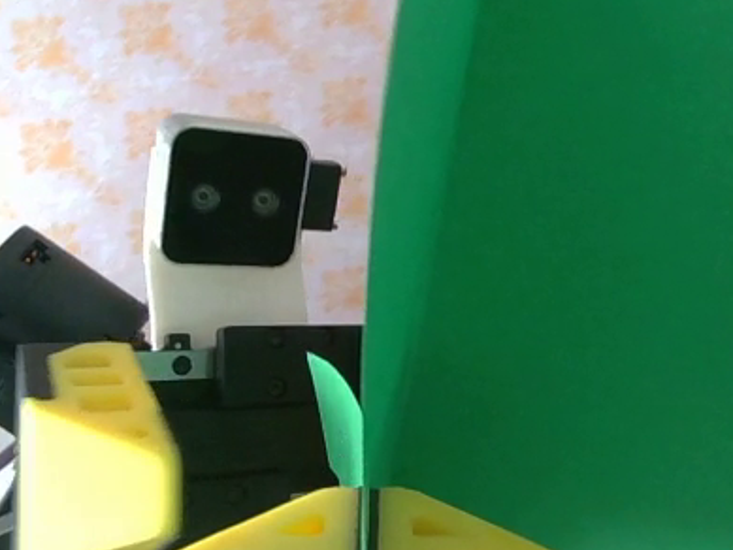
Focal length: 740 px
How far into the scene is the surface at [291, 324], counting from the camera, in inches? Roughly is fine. 9 in.
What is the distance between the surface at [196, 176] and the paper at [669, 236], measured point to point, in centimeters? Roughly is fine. 13 cm.
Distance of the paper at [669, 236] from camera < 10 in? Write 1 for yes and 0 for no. 1
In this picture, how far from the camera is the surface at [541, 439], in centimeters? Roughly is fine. 15 cm.
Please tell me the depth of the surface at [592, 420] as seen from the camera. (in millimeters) 151 mm.
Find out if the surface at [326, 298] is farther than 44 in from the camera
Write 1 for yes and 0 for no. 0
